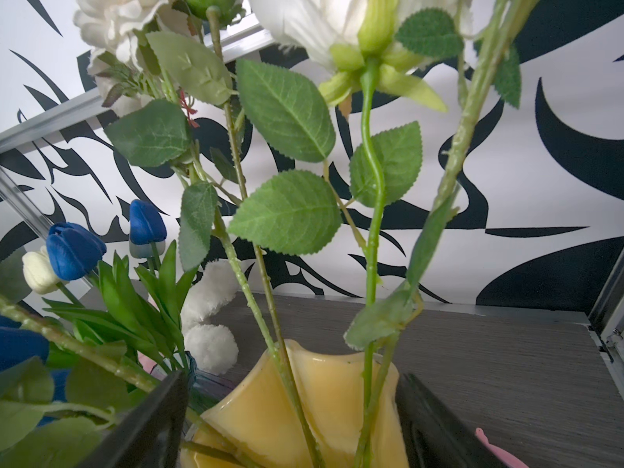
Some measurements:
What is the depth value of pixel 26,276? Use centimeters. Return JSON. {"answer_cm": 24}
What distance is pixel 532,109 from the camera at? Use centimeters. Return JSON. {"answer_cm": 28}
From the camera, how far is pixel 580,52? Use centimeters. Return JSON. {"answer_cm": 25}
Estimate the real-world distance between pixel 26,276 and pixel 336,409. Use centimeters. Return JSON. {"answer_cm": 30}
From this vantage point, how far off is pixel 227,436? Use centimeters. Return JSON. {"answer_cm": 16}
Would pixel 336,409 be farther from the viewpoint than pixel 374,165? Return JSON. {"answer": true}
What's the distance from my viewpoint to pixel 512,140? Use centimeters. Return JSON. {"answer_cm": 30}
